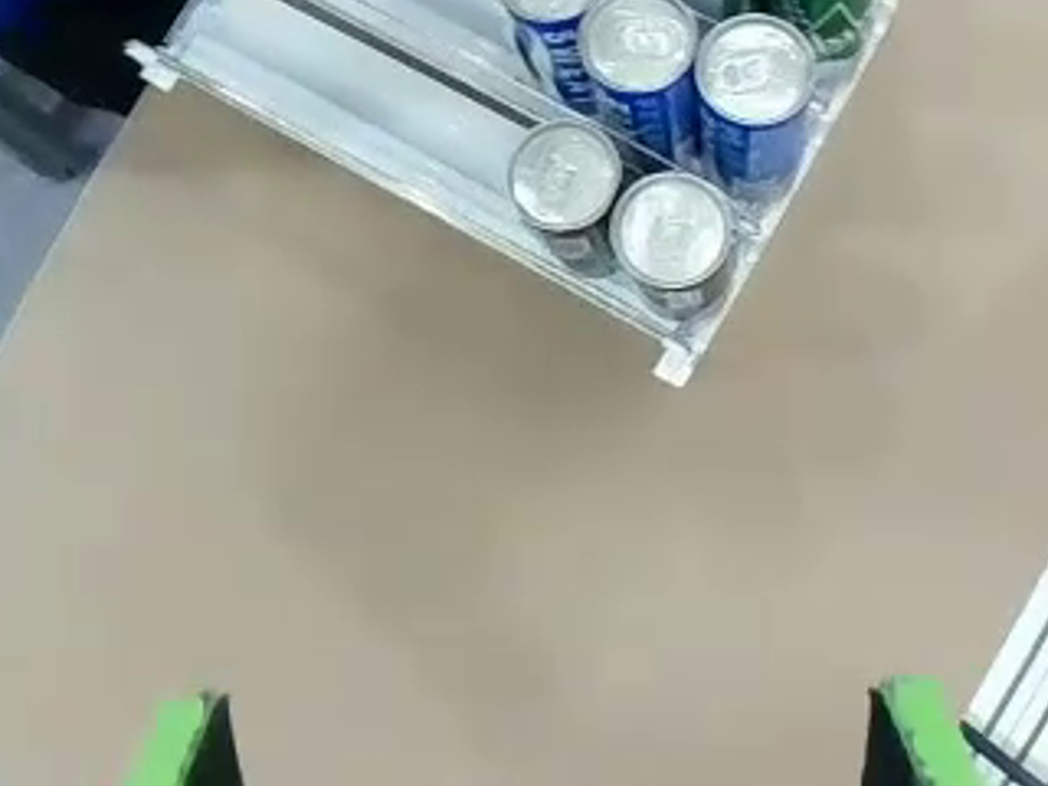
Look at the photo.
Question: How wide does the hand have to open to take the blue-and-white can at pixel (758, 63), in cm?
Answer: Approx. 4.7cm.

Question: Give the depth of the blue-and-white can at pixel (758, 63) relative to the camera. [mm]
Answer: Approx. 497mm.

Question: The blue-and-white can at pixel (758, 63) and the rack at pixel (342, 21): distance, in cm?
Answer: Approx. 29.0cm.

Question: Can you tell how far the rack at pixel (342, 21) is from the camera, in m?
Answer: Approx. 0.679m.

